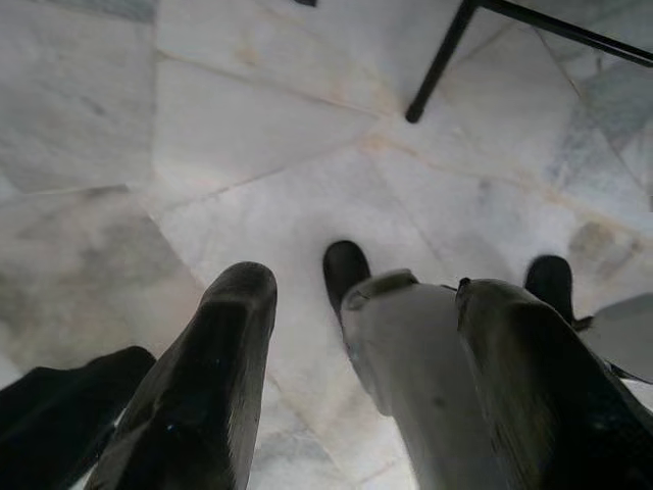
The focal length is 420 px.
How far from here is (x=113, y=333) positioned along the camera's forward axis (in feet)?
2.115

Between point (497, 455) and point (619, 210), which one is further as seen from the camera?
point (619, 210)

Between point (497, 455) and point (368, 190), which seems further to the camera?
point (368, 190)

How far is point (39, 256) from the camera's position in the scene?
0.636 m

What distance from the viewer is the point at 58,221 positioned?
0.636m

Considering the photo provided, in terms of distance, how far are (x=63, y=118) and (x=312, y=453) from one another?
64.1 cm

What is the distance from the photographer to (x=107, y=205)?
2.091 ft

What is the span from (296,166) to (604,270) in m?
0.521

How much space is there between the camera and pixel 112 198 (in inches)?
25.08

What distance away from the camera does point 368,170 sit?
64.5cm

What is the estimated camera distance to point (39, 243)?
63.5 centimetres

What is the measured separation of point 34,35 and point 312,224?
19.55 inches

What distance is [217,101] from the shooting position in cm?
63.3

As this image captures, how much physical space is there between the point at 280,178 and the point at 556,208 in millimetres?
439

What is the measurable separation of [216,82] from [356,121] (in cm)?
22.1

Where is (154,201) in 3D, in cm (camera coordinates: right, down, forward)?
(-26.9, -6.5, 63.9)

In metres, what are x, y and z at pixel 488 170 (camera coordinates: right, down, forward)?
(0.248, -0.114, 0.650)

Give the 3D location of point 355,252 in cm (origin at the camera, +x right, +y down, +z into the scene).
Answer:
(3.9, 1.3, 63.5)

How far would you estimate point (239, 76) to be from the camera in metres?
0.630

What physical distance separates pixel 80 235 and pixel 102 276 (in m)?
0.071

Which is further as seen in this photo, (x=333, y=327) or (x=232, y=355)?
(x=333, y=327)
